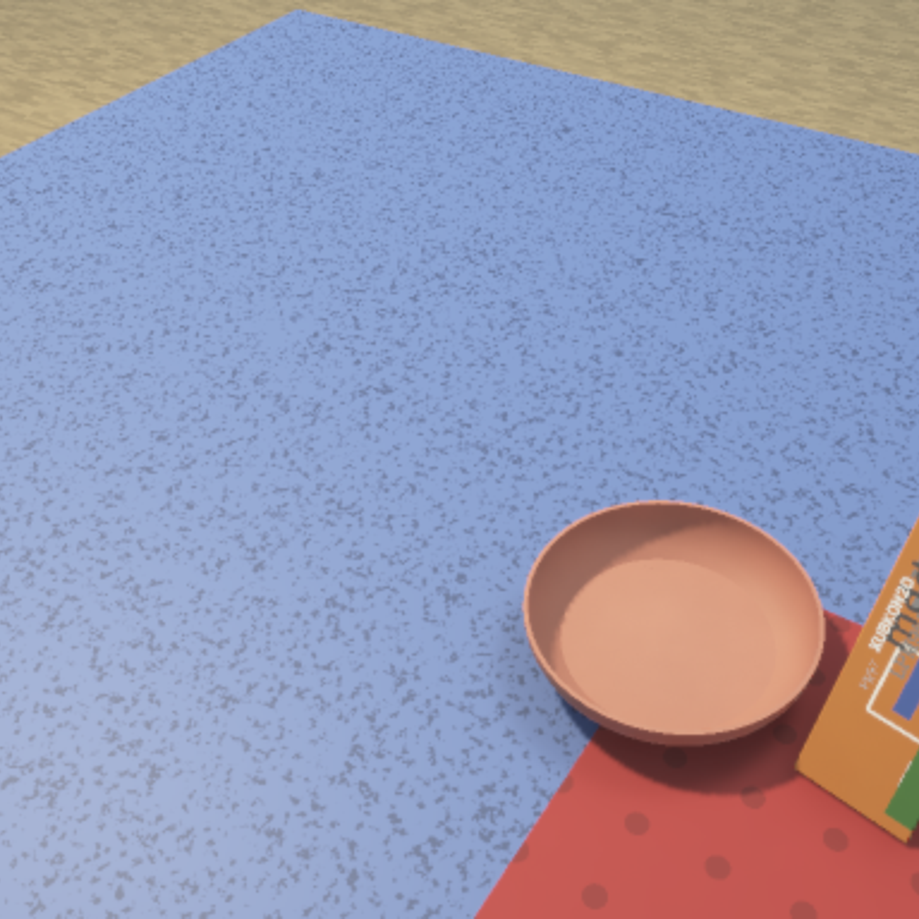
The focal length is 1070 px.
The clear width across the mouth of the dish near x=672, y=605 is 4 inches.
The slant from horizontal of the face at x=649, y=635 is 0°.
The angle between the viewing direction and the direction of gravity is 47°.
